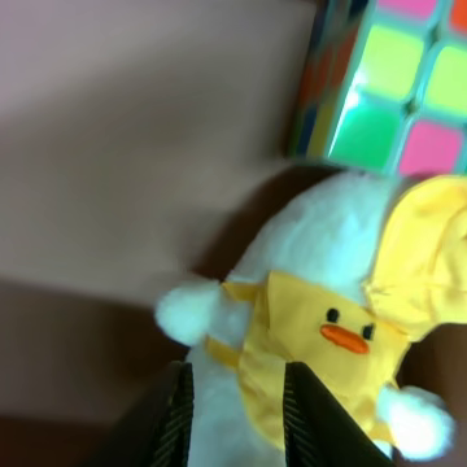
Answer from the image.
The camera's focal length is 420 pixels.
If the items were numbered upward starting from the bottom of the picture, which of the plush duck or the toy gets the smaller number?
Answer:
The plush duck
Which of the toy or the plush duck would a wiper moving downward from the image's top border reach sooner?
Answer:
The toy
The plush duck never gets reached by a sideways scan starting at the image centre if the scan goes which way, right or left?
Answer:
Left
